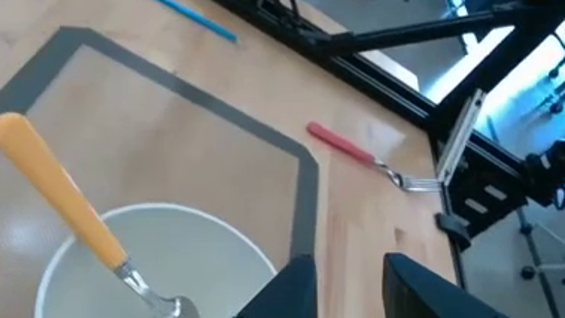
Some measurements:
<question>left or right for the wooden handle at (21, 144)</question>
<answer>left</answer>
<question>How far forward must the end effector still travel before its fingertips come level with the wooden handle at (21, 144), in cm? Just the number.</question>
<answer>12.4</answer>
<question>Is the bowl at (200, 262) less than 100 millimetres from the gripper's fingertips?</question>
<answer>No</answer>
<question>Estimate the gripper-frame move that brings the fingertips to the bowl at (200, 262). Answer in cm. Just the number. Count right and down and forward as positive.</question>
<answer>[-7.9, 10.4, 19.2]</answer>
